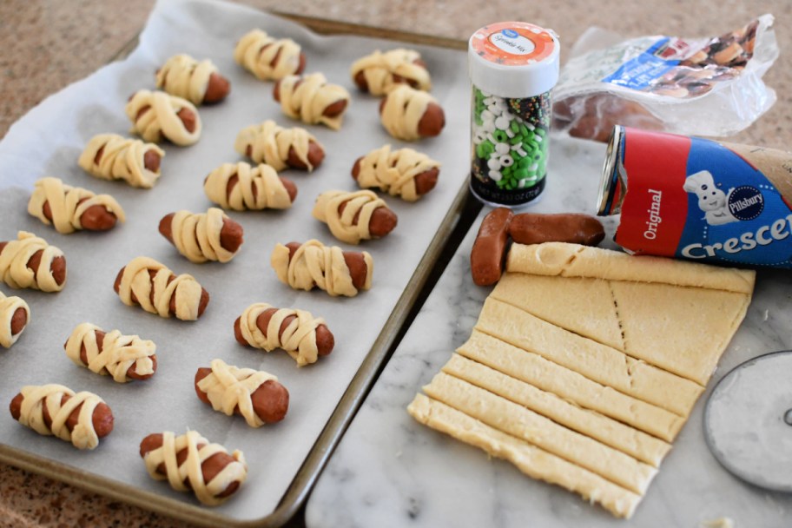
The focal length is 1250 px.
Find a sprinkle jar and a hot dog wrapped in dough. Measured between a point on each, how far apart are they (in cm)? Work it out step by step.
Sprinkle jar: at (511, 110), depth: about 78.2 cm
Hot dog wrapped in dough: at (194, 465), depth: about 67.8 cm
Difference in the image plane: about 27.4 cm
Depth difference = 78.2 - 67.8 = 10.4 cm
Straight-line distance = sqrt(difference in the image plane^2 + depth difference^2) = sqrt(27.4^2 + 10.4^2) = 29.3 cm
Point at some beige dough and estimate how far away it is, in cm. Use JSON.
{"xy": [623, 267], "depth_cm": 75.6}
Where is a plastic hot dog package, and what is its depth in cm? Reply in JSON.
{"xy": [666, 82], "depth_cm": 83.3}
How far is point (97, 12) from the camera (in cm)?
107.3
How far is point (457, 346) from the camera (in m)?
0.743
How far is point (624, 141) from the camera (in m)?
0.744
